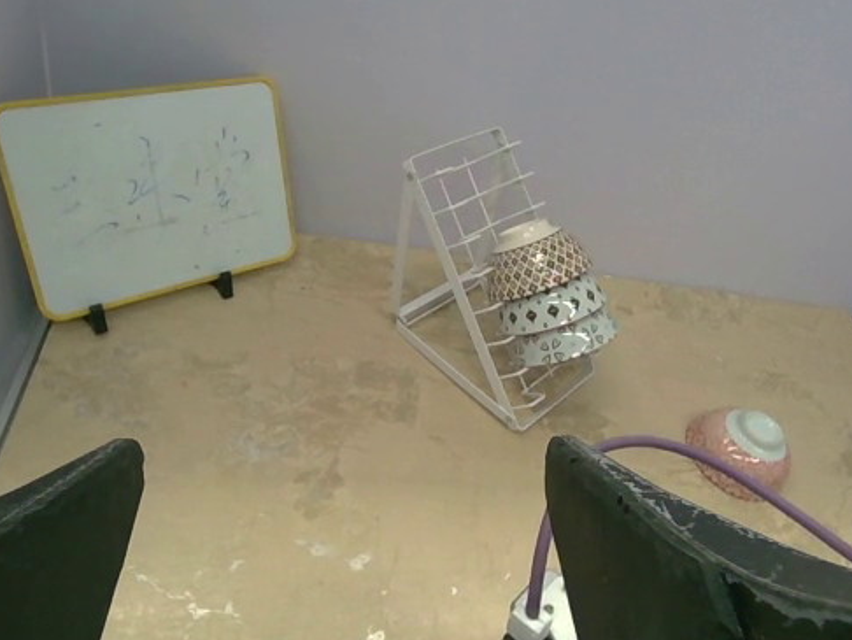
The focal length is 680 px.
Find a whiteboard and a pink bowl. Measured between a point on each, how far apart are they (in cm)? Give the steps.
Whiteboard: at (148, 192), depth ≈ 71.2 cm
Pink bowl: at (747, 437), depth ≈ 73.9 cm
Difference in the image plane ≈ 69.5 cm
Depth difference = 73.9 - 71.2 = 2.7 cm
Straight-line distance = √(difference in the image plane² + depth difference²) = √(69.5² + 2.7²) = 69.6 cm
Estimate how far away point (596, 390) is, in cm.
81.3
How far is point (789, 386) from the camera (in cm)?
89.0
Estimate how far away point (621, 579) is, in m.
0.10
